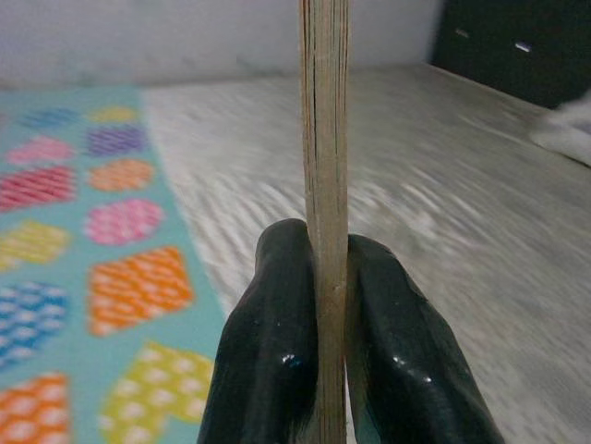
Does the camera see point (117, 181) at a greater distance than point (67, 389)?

yes

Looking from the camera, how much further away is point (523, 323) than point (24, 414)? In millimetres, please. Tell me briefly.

125 millimeters, approximately.

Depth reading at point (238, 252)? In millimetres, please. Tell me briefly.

Roughly 579 millimeters from the viewpoint.

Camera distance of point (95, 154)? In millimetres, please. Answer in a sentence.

It's about 785 millimeters away.

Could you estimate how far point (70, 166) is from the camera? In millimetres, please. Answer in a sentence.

I'd estimate 745 millimeters.

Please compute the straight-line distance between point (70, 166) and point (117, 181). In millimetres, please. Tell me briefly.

Roughly 120 millimeters.

